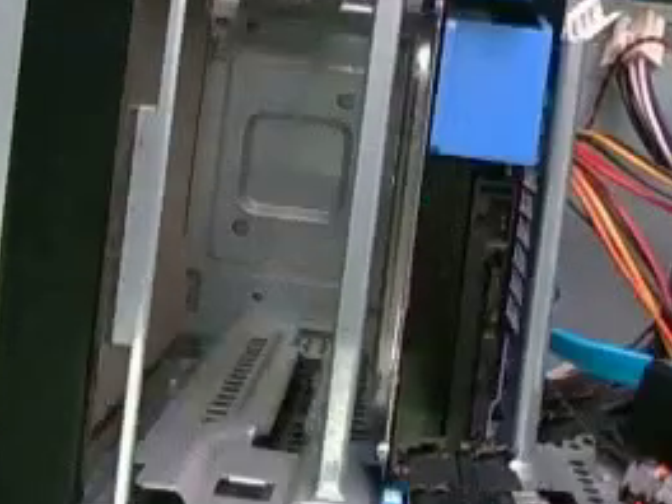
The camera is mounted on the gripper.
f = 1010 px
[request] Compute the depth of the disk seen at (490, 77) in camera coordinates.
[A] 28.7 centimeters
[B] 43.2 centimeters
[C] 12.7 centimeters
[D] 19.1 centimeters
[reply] [D] 19.1 centimeters
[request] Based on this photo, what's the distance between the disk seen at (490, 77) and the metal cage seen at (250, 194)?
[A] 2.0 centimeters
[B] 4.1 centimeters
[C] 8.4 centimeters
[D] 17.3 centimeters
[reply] [D] 17.3 centimeters
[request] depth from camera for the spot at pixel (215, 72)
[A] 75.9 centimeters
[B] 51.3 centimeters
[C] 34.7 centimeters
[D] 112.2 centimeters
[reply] [C] 34.7 centimeters
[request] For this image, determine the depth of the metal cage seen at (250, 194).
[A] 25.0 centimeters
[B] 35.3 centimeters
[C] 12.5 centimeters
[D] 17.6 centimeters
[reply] [B] 35.3 centimeters
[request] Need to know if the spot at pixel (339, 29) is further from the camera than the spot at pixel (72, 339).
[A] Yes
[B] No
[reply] [A] Yes
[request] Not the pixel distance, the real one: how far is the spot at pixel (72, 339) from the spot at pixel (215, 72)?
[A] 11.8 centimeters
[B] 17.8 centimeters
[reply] [B] 17.8 centimeters
